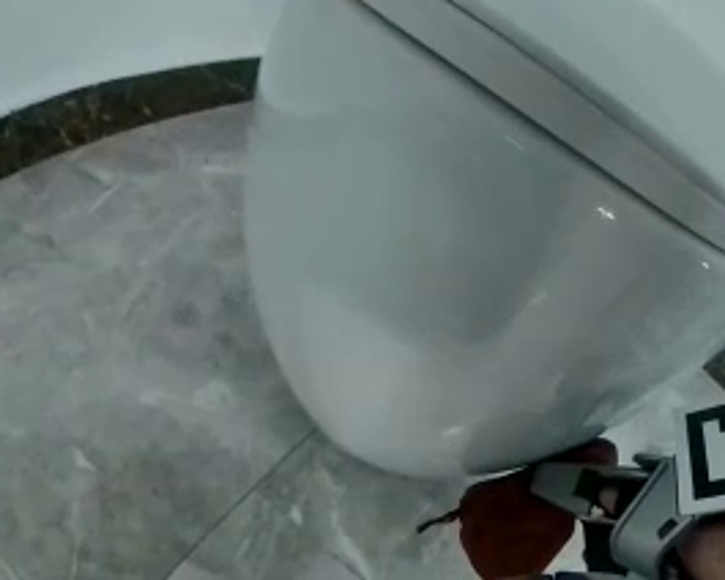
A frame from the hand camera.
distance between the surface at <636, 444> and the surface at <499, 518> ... 45 centimetres
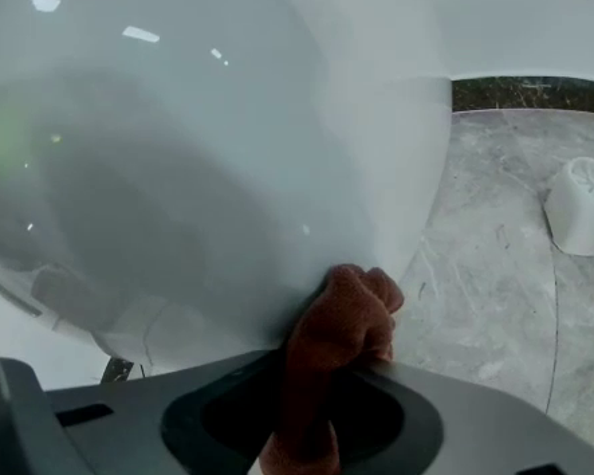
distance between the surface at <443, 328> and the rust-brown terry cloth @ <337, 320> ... 23 centimetres
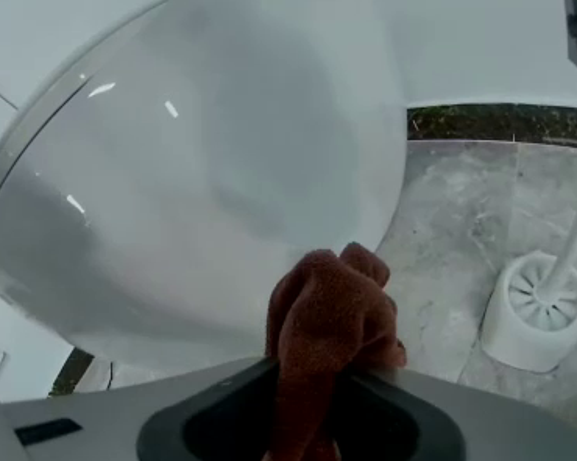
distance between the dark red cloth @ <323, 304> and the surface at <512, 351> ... 26 centimetres
